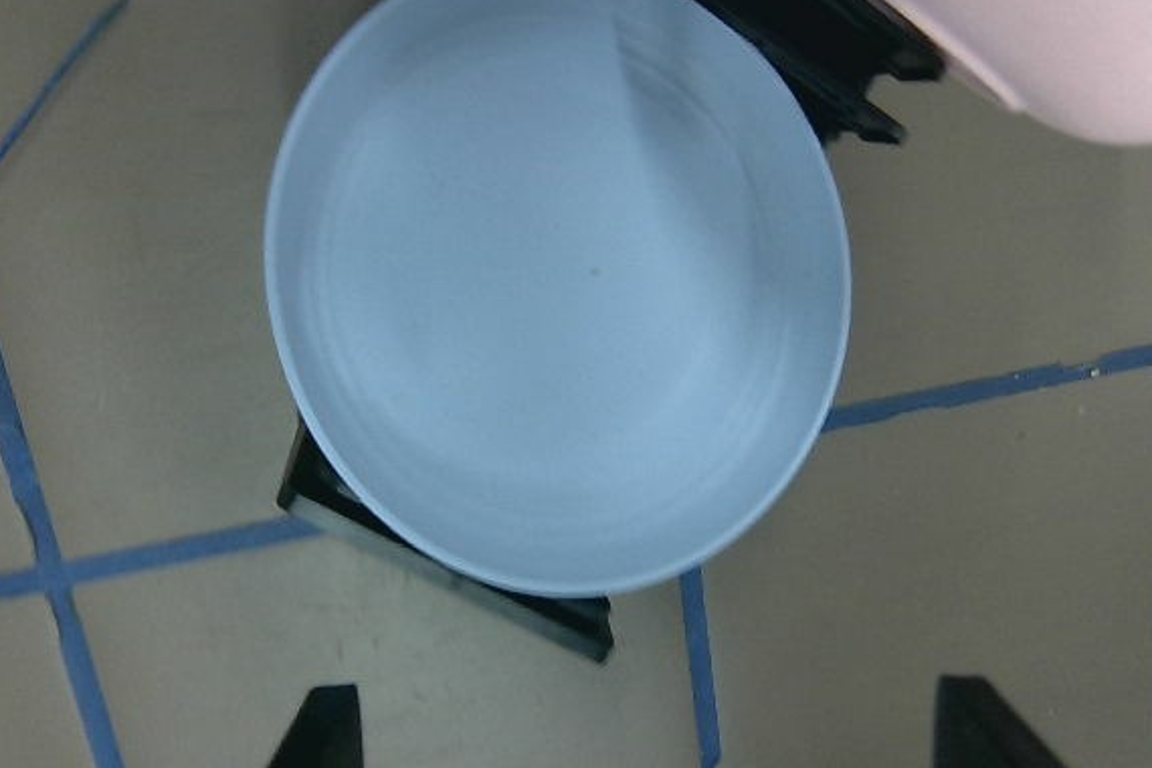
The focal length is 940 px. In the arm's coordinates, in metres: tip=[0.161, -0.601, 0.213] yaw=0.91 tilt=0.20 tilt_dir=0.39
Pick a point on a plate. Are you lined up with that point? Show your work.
Plate: at (558, 253)
Where the gripper would land: (514, 420)
Offset right in the image ≈ 0.019 m
Offset up in the image ≈ 0.059 m
Image right, in the arm's axes = (cos(yaw), sin(yaw)) = (cos(0.91), sin(0.91)) = (0.614, 0.790)
Image up, in the arm's axes = (-sin(yaw), cos(yaw)) = (-0.790, 0.614)
Move = offset right × image right + offset up × image up = 0.019 × (0.614, 0.790) + 0.059 × (-0.790, 0.614) = (-0.035, 0.051) m
New position = tip + move = (0.161, -0.601) + (-0.035, 0.051) = (0.126, -0.550) m
Distance to move = √((-0.035)² + 0.051²) = 0.062 m
Lined up (within 0.02 m)? 0.062 ≥ 0.02, so no
